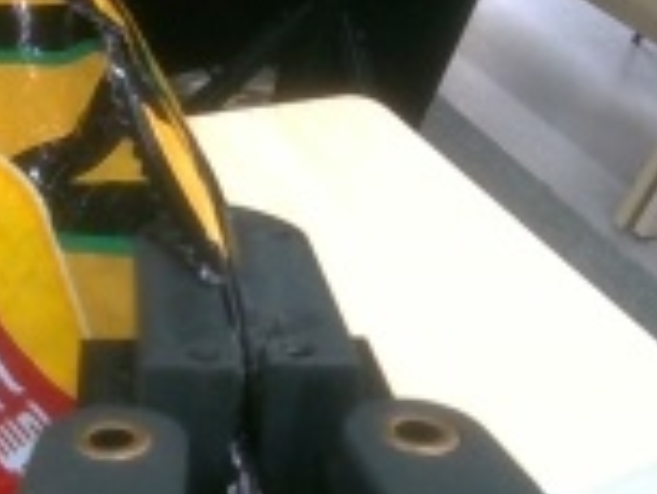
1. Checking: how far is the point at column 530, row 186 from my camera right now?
192.0 centimetres
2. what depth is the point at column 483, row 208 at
64.7 centimetres
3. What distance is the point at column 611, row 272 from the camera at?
176.9 centimetres
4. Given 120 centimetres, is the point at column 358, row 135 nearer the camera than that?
Yes
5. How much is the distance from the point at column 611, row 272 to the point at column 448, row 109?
52.2 centimetres
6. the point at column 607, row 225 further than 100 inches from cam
No
